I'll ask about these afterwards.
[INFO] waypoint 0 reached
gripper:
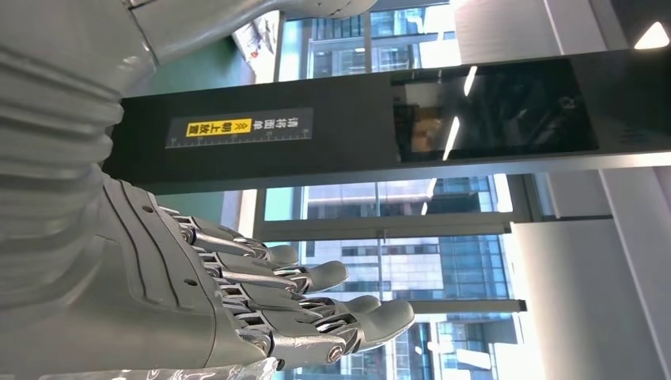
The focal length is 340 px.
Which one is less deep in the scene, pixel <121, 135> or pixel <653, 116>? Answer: Pixel <653, 116>
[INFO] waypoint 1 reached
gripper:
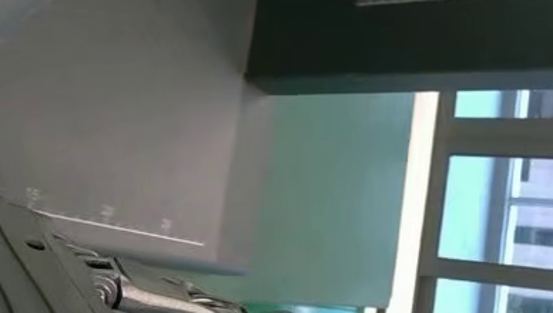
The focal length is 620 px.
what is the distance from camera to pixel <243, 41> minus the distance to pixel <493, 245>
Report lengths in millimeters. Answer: -1751 mm
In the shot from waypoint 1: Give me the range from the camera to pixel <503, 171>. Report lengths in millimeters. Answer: 2294 mm
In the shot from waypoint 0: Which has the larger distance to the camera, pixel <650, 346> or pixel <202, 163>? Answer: Pixel <650, 346>
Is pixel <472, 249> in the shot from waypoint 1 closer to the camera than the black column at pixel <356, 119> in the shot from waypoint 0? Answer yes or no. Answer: No
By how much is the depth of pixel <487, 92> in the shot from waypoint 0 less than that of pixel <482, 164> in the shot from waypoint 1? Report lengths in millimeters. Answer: 1902 mm
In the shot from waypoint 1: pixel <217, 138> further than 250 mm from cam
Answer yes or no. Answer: Yes
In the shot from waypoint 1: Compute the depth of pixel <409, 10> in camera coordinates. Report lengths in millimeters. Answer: 431 mm
